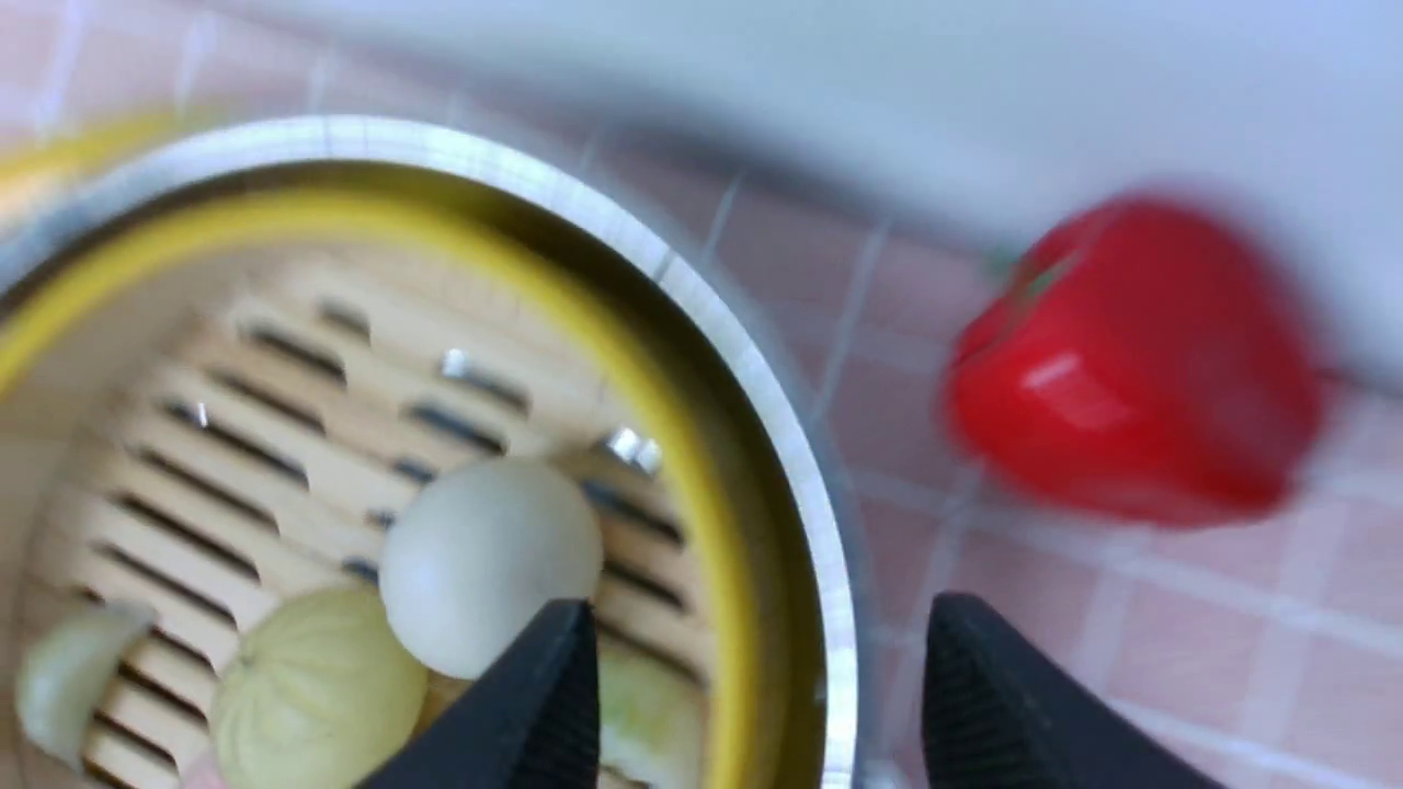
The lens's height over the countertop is 0.30 m.
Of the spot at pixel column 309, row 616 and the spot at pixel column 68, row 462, the spot at pixel column 309, row 616 is higher.
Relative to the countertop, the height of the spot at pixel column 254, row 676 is 0.07 m.
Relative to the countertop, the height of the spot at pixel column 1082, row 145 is 0.07 m.
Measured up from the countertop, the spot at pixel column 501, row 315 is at 0.05 m.
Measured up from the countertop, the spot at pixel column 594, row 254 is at 0.08 m.
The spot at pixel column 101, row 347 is 0.07 m above the countertop.
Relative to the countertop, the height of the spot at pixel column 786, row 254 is 0.00 m.
